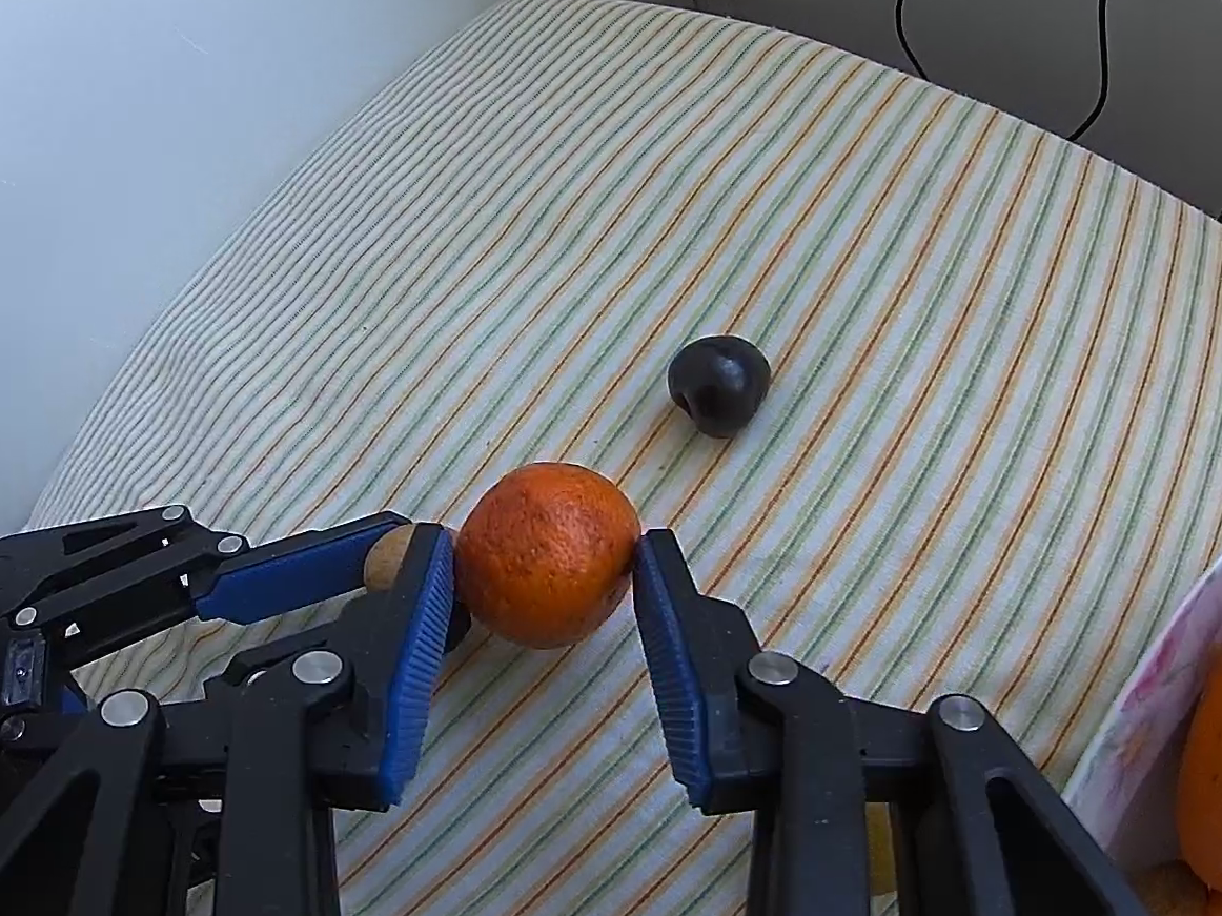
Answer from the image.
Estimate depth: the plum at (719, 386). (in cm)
14.5 cm
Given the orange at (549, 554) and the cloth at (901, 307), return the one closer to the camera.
the orange
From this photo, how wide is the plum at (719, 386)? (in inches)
0.9 in
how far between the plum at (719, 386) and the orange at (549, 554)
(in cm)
6.0 cm
